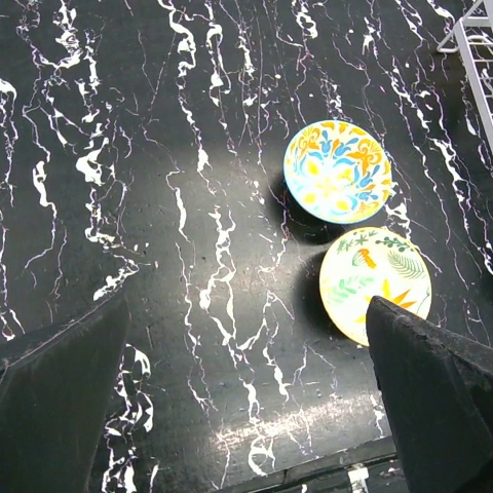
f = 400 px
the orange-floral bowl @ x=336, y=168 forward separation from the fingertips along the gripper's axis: 30.2 cm
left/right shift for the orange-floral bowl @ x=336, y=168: 10.2 cm right
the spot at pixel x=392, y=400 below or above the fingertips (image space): below
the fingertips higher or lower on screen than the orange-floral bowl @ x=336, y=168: lower
